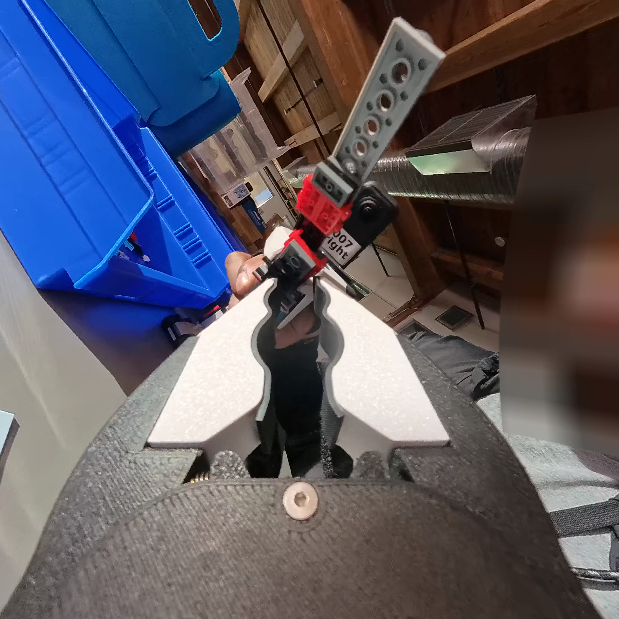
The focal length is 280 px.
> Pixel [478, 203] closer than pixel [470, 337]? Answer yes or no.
Yes
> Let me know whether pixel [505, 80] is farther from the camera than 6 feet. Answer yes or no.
Yes
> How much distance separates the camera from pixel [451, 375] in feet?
1.2 feet
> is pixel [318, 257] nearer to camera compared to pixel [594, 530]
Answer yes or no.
Yes
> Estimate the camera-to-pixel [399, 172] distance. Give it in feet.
9.3 feet
